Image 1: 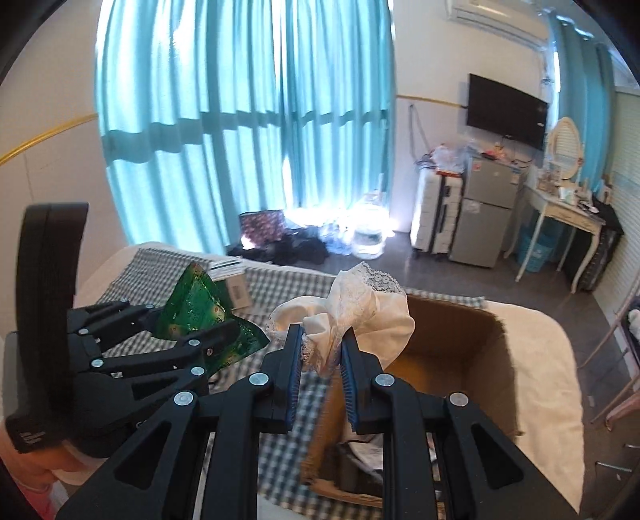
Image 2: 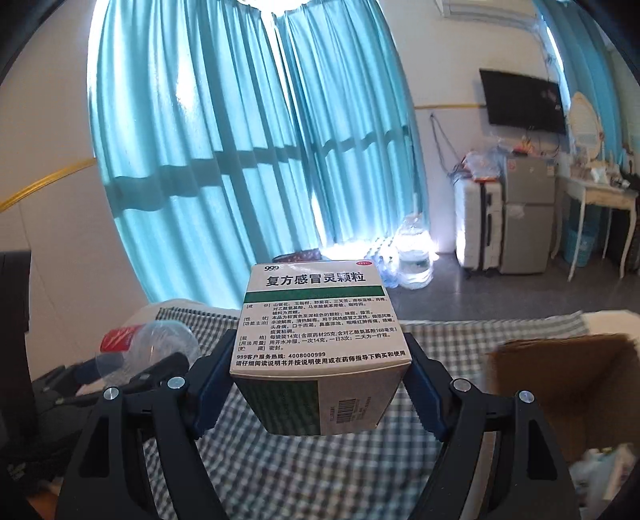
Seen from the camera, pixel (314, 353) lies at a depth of 0.1m.
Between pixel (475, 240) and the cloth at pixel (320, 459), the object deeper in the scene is pixel (475, 240).
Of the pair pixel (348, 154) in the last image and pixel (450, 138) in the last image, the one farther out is pixel (348, 154) in the last image.
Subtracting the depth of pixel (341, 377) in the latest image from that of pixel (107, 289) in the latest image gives 0.4m.
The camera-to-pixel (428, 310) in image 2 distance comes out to 1.3m.
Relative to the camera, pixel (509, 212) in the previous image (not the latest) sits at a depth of 1.3m.
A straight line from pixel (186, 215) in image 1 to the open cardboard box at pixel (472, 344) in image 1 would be 1.3m long.
